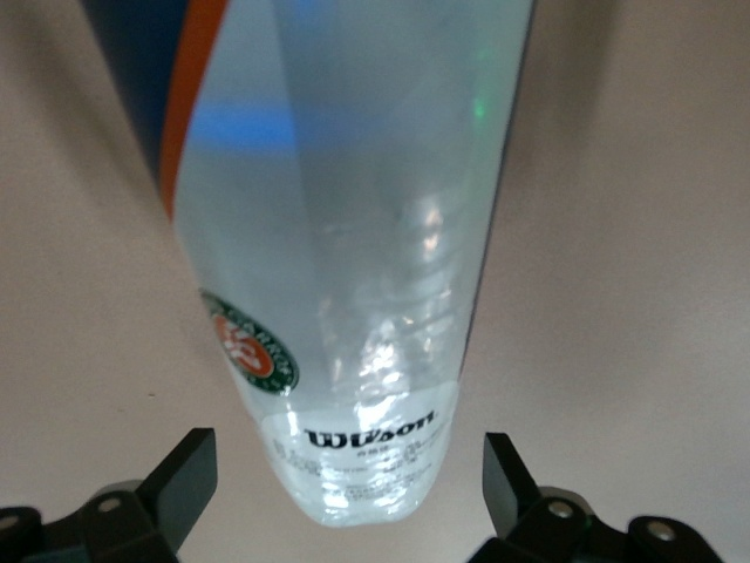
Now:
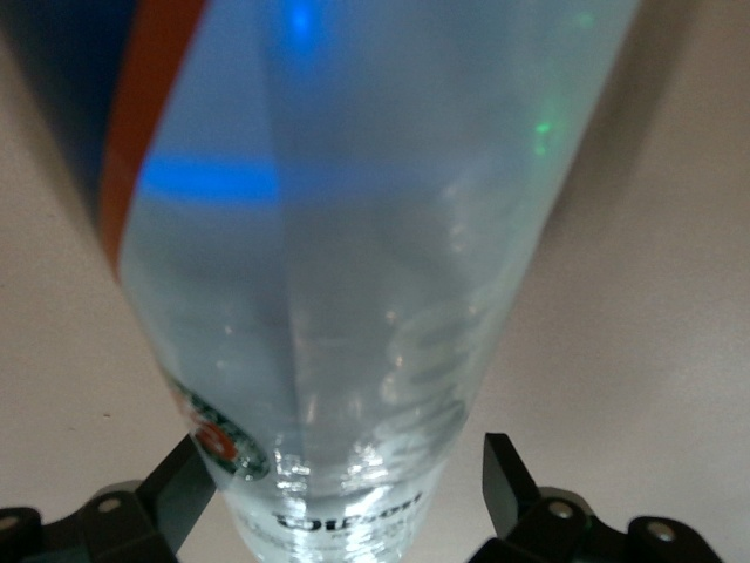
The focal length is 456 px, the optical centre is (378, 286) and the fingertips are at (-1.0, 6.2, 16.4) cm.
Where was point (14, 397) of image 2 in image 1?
[70, 379]
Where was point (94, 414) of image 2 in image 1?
[140, 394]
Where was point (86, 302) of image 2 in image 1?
[131, 282]
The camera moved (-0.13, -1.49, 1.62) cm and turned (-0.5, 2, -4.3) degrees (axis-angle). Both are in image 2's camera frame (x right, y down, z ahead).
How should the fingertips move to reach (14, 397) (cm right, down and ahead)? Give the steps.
In image 1: (70, 379)
Lens distortion: small
With the camera's turn undone = (70, 379) rotated by (0.5, -2, 4.3) degrees = (41, 353)
Parallax in y = 353 - 397 = -44 px
Pixels from centre = 353 - 286 = 67 px
Depth = (focal length · move down - pixels from centre · move ahead) / parallax = (456 · (-1.49) - 67 · 1.62) / (-44) = (-679.44 - 108.54) / (-44) = -787.98 / (-44) = 17.9 cm
Right of the camera ≈ -14.5 cm
Down from the camera ≈ 4.4 cm
From the fingertips = (right, down, depth) - fingertips = (-14.5, 4.4, 17.9) - (-1.0, 6.2, 16.4) = (-13.5, -1.8, 1.5) cm
Would closing now pinch that exact spot? no
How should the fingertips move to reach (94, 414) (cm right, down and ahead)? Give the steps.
In image 1: (140, 394)
Lens distortion: small
With the camera's turn undone = (140, 394) rotated by (0.5, -2, 4.3) degrees = (112, 373)
Parallax in y = 373 - 414 = -41 px
Pixels from centre = 373 - 286 = 87 px
Depth = (focal length · move down - pixels from centre · move ahead) / parallax = (456 · (-1.49) - 87 · 1.62) / (-41) = (-679.44 - 140.94) / (-41) = -820.38 / (-41) = 20.0 cm
Right of the camera ≈ -12.6 cm
Down from the camera ≈ 5.7 cm
From the fingertips = (right, down, depth) - fingertips = (-12.6, 5.7, 20.0) - (-1.0, 6.2, 16.4) = (-11.6, -0.5, 3.6) cm
Would closing now pinch that exact spot? no
